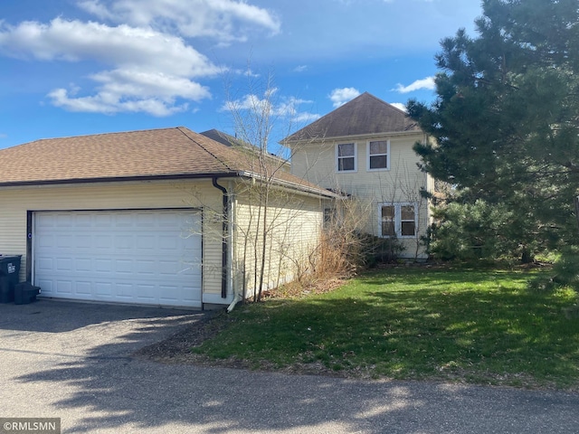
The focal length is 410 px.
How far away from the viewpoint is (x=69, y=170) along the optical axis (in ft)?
33.0

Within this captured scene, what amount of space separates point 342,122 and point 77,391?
15.6m

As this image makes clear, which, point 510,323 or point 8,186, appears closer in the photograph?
point 510,323

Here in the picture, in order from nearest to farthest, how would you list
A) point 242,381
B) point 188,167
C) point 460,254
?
point 242,381 < point 188,167 < point 460,254

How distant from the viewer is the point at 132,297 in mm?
9508

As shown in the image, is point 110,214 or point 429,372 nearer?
point 429,372

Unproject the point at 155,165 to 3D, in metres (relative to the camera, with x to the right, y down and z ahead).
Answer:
(-3.05, -1.16, 9.41)

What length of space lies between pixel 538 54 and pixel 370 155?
35.5 feet

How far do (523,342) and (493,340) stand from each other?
1.28 feet

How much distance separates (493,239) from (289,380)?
20.1 feet

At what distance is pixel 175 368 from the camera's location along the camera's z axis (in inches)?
214

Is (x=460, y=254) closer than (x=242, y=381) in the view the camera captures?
No

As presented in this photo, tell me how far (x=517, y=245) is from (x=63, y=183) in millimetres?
10041

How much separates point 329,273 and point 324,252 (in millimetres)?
701

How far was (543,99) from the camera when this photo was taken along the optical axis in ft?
17.2

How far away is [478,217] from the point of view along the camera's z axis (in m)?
9.34

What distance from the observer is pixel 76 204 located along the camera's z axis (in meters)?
9.91

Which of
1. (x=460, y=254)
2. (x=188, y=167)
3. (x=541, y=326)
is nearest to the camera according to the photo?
(x=541, y=326)

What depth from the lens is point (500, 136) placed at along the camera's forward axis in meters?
6.32

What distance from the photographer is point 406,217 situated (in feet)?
55.6

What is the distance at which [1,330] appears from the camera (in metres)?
7.46

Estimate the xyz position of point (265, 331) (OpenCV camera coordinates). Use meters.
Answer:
(-0.40, 1.91, 6.90)

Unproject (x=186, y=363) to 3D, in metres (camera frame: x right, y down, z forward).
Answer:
(-1.40, 1.99, 5.64)
